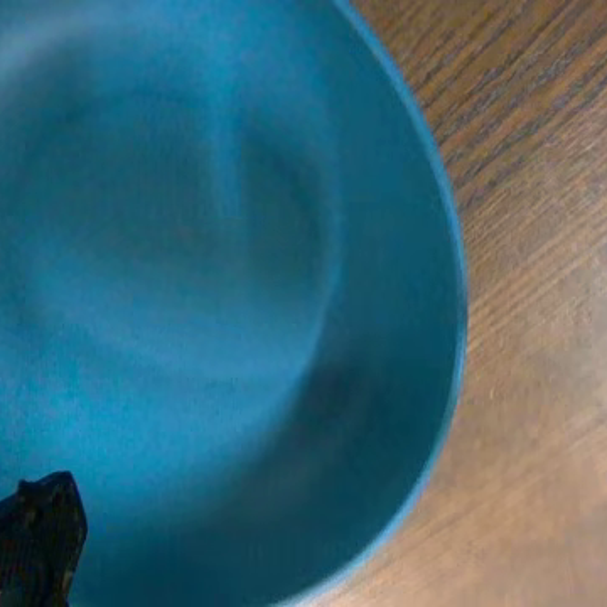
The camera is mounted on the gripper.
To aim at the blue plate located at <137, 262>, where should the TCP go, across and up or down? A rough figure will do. The offset is 72 millimeters to the left and 5 millimeters up.
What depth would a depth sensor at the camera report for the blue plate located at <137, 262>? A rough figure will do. Roughly 189 millimeters from the viewpoint.
